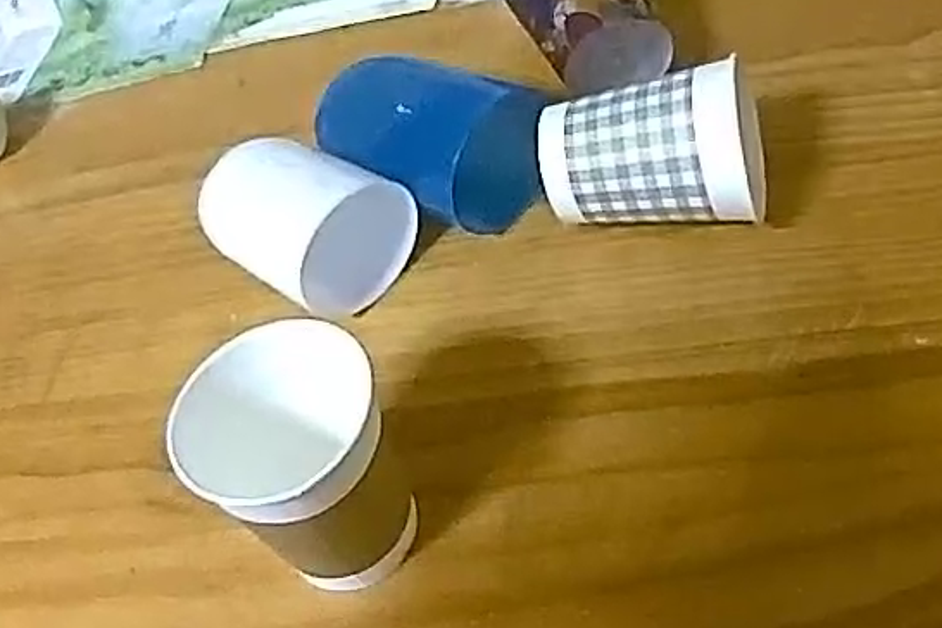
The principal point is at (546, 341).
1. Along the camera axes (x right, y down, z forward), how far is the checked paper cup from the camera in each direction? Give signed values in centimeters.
(4.1, -10.1, 41.2)
